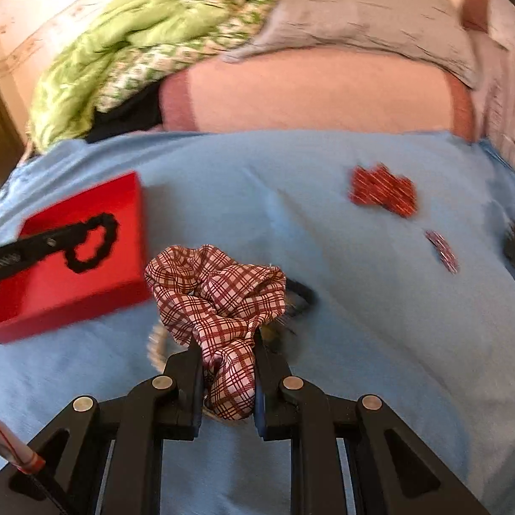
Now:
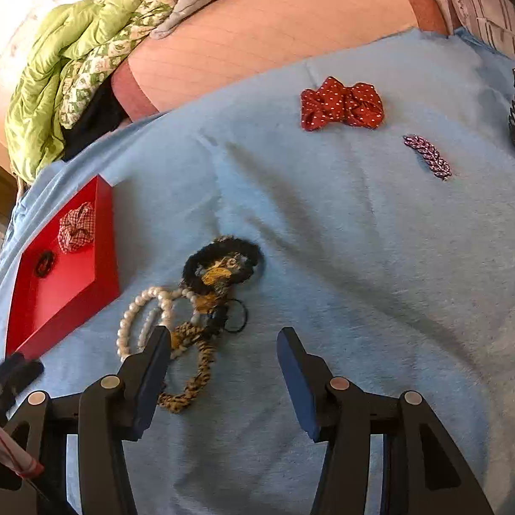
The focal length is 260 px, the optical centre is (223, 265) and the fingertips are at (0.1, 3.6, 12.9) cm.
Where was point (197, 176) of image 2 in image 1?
[246, 208]
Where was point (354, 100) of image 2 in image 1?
[397, 191]
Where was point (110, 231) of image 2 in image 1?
[141, 234]
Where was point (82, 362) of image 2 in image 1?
[93, 357]
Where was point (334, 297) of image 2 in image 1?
[363, 340]
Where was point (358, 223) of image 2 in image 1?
[385, 288]
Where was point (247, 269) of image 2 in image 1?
[299, 305]
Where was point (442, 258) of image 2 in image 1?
[441, 325]
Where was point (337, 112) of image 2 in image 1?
[383, 196]
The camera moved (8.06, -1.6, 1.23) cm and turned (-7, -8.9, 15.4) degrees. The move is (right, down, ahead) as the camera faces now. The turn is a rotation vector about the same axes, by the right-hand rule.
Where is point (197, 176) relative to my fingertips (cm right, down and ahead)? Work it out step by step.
In image 1: (246, 208)
Lens distortion: small
With the camera's turn undone = (246, 208) rotated by (7, 8.9, -15.4) degrees = (267, 162)
Disparity in x = 267 − 197 = 70 px
Pixels from centre = 267 − 223 = 44 px
Depth = (focal length × move right − pixels from centre × move ahead) ÷ disparity = (260 × 8.06 − 44 × 1.23) ÷ 70 = (2095.6 − 54.12) ÷ 70 = 2041.48 ÷ 70 = 29.2 cm
Right of the camera ≈ -3.0 cm
Down from the camera ≈ -10.5 cm
Offset = (right, down, depth) − fingertips = (-3.0, -10.5, 29.2) − (0.1, 3.6, 12.9) = (-3.1, -14.1, 16.3) cm
Between the fingers? no
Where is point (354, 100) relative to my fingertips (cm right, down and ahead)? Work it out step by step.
In image 1: (397, 191)
Lens distortion: too large to triangulate
Depth ≈ 18.9 cm
Right of the camera ≈ 12.5 cm
Down from the camera ≈ -15.8 cm
Offset = (right, down, depth) − fingertips = (12.5, -15.8, 18.9) − (0.1, 3.6, 12.9) = (12.4, -19.4, 6.0) cm
Between the fingers? no
